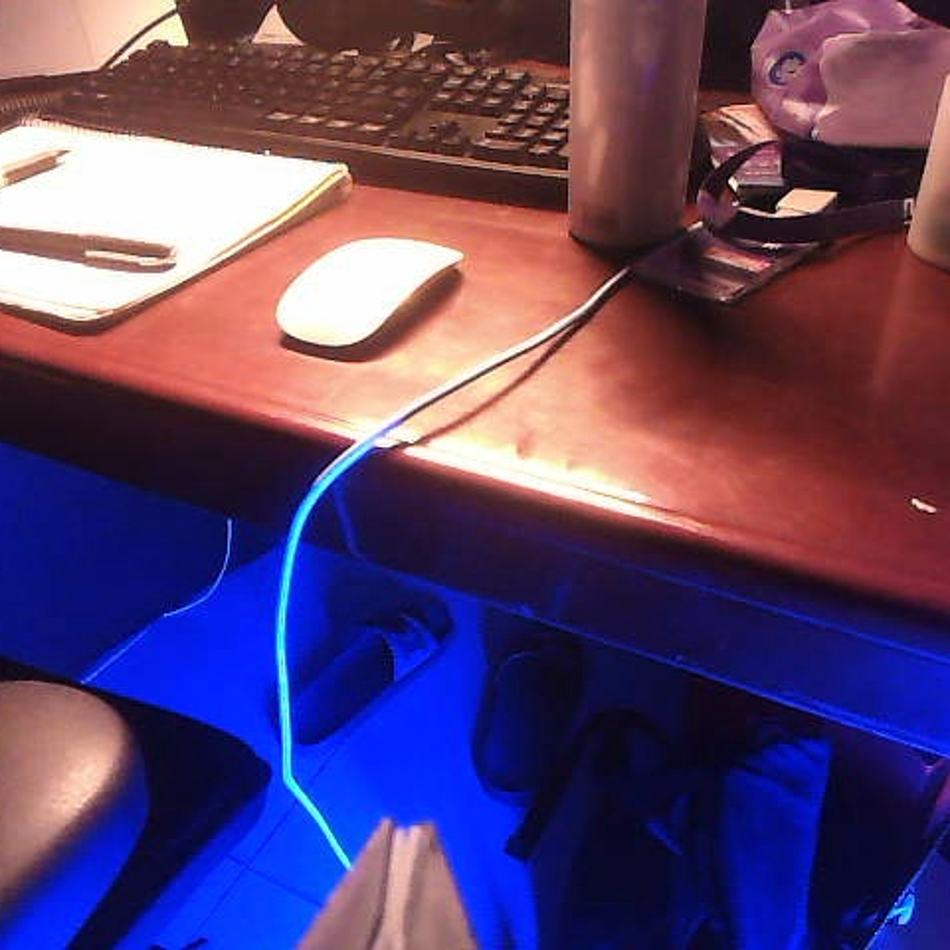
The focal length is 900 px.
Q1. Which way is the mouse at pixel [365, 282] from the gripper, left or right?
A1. Left, I think.

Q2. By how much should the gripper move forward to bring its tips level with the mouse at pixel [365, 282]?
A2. 36.4 centimeters along the approach axis.

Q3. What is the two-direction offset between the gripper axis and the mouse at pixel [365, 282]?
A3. You'd move 5.7 centimeters to the left and 4.9 centimeters down.

